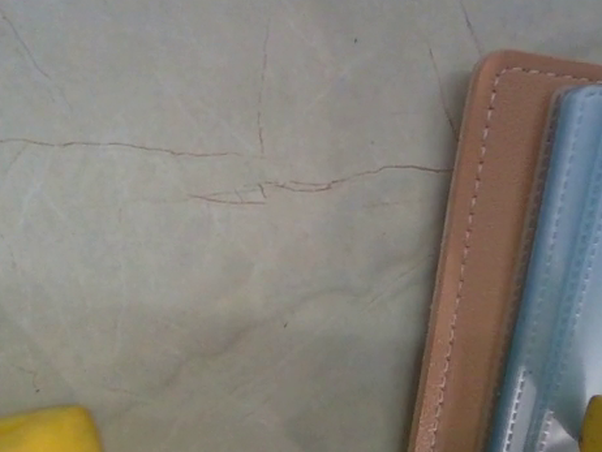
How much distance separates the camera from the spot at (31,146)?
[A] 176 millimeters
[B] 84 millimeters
B

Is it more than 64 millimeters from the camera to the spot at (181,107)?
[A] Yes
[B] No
A

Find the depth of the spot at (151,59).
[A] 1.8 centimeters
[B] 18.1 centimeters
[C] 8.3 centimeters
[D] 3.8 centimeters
C

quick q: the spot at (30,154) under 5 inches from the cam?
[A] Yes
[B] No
A

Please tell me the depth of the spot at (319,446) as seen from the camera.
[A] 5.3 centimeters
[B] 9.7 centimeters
B

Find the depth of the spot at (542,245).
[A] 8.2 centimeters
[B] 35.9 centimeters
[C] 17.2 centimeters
A

